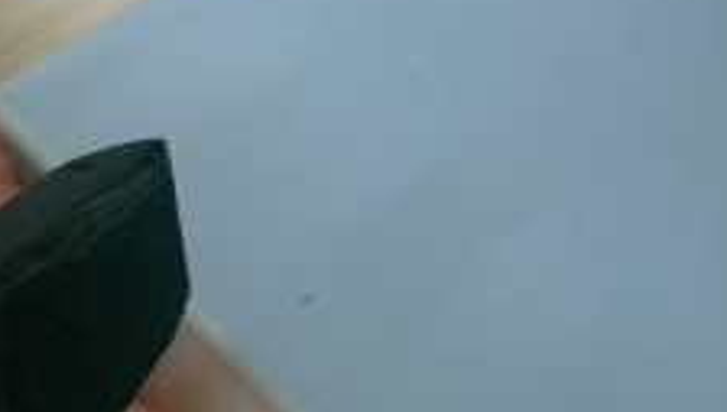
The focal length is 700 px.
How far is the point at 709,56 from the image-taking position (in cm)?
30.5

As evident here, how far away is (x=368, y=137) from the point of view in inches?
12.05

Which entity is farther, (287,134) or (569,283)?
(287,134)

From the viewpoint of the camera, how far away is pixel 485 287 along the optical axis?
10.56 inches

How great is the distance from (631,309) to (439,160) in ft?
0.325

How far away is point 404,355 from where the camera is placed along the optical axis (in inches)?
10.21

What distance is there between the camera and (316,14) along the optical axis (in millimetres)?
344

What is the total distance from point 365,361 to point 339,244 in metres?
0.048

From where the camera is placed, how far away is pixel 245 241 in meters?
0.288

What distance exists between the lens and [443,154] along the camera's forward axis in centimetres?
29.8

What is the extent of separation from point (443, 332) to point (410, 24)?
0.153m

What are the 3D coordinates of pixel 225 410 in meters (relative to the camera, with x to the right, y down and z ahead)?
(-0.046, 0.070, 0.254)

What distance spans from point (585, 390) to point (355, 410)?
82 millimetres

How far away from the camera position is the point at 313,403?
0.836 feet

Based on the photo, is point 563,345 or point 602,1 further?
point 602,1

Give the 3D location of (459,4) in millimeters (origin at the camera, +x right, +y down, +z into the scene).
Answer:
(47, -98, 337)

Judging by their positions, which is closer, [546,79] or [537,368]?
[537,368]

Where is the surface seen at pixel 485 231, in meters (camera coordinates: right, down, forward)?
(0.049, 0.010, 0.279)

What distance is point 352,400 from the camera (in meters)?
0.254

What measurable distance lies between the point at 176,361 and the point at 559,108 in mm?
185

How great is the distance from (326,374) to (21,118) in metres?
0.180
